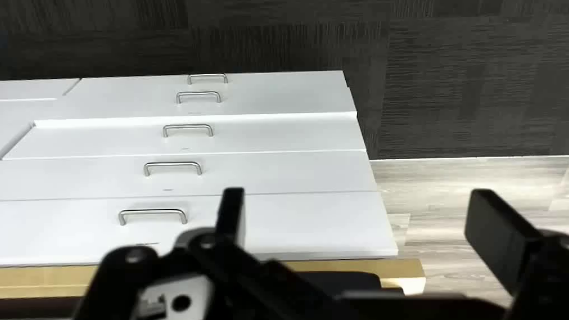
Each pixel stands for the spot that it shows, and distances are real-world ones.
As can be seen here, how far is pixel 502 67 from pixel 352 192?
2.916ft

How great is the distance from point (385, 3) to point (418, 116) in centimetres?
40.6

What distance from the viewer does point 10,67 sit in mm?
1284

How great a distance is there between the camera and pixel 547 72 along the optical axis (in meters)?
1.330

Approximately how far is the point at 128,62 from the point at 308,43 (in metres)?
0.564

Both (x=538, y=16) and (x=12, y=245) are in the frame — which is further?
(x=538, y=16)

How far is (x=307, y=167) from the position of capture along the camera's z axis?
804 mm

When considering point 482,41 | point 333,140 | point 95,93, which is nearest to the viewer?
point 333,140

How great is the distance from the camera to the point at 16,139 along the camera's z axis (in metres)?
0.926

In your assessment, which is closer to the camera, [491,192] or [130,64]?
[491,192]

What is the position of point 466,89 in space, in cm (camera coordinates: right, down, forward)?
(59.7, -23.0, 135.8)

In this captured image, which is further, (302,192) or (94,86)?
(94,86)

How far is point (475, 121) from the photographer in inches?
56.28

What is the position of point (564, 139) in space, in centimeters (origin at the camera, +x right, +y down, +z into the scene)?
(99.7, -7.4, 148.0)

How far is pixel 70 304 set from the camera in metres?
0.574

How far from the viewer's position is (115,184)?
77.0 centimetres

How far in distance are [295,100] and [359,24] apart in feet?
1.196

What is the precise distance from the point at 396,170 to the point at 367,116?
27.0cm

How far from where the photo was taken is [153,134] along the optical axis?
3.055 ft

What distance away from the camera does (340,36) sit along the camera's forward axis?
4.100 feet

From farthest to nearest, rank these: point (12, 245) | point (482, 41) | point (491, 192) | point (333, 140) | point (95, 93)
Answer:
point (482, 41) > point (95, 93) > point (333, 140) > point (12, 245) > point (491, 192)

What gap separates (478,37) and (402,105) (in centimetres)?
29.8

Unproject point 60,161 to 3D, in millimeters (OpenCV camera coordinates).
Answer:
(-461, 2, 844)
